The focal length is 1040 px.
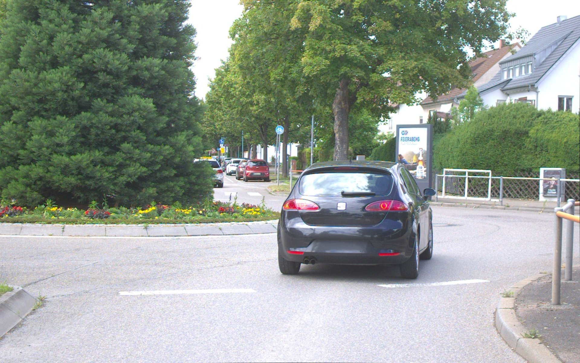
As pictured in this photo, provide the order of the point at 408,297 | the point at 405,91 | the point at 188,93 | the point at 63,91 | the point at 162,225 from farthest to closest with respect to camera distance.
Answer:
1. the point at 405,91
2. the point at 188,93
3. the point at 63,91
4. the point at 162,225
5. the point at 408,297

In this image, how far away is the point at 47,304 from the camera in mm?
10355

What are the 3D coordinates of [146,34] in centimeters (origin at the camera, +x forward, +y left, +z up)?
(2267, 309, 311)

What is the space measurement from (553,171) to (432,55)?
1150 centimetres

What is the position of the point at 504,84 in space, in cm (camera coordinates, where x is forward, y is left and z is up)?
(7662, -1606, 687)

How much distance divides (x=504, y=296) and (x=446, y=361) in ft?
12.5

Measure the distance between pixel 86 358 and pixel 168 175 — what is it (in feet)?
48.4

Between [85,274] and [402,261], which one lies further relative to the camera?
[85,274]

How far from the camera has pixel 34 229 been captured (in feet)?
62.5

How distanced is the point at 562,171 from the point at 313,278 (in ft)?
77.9

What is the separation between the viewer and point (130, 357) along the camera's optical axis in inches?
310

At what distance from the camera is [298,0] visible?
42.9 metres

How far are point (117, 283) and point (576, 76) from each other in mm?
63716

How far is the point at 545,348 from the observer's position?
779 cm

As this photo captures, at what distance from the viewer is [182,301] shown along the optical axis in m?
10.7

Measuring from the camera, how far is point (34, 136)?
22101mm

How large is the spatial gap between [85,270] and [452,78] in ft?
115

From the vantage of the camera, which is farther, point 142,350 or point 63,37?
point 63,37

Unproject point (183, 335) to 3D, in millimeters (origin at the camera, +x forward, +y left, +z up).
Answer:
(8862, 897, -1334)

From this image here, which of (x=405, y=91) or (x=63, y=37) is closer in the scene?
(x=63, y=37)

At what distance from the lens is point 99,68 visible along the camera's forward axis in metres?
22.1

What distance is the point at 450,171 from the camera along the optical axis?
131 ft

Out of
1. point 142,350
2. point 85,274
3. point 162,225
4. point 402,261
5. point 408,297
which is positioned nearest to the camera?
point 142,350
